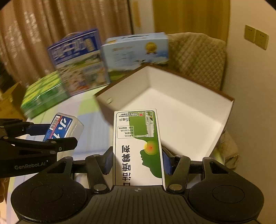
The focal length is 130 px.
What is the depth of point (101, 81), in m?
0.572
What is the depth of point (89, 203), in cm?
4.5
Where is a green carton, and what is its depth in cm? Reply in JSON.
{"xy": [138, 148], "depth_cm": 12.1}
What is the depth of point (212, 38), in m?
0.539
